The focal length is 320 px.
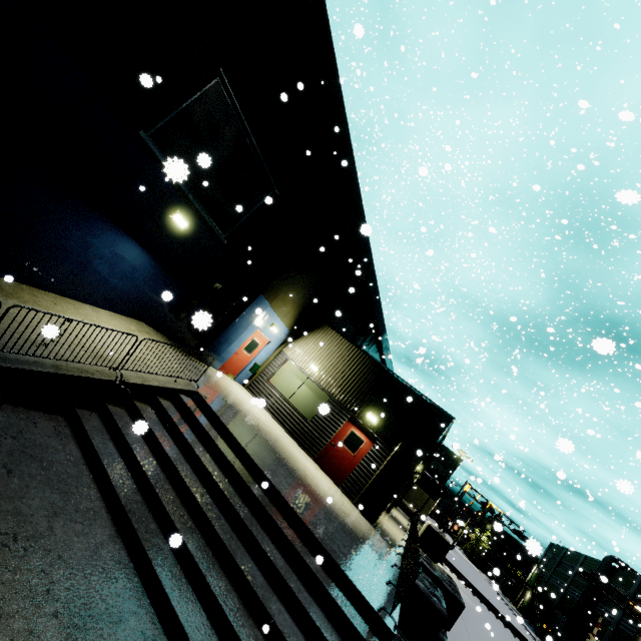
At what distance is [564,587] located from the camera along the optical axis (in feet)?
175

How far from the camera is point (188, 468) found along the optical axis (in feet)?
21.3

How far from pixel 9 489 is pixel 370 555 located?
304 inches

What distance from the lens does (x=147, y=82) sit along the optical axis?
4.07 m

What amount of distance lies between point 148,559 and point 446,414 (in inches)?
435

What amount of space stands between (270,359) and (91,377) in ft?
32.9

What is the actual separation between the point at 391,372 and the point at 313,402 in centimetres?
376

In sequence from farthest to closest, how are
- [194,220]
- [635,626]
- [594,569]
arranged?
1. [594,569]
2. [635,626]
3. [194,220]

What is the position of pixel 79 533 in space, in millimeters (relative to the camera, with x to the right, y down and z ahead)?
(-3265, 2885, 4344)

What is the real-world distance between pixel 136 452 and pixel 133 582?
219 cm

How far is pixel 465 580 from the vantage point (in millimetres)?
33562

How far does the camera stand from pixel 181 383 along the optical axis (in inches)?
328

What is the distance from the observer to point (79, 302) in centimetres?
857

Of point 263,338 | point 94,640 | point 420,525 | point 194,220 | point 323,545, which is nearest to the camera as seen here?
point 94,640

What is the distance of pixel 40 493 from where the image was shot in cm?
439

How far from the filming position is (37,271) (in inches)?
299

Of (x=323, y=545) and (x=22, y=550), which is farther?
(x=323, y=545)

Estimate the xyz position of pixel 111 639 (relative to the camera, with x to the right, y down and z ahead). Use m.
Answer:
(-2.33, 3.56, 3.57)

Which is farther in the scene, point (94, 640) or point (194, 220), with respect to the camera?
point (194, 220)

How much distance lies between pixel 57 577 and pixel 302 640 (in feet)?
11.5

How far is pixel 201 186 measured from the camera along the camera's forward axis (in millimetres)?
9438

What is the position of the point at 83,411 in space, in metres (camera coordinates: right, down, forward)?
(-4.64, 1.77, 6.27)
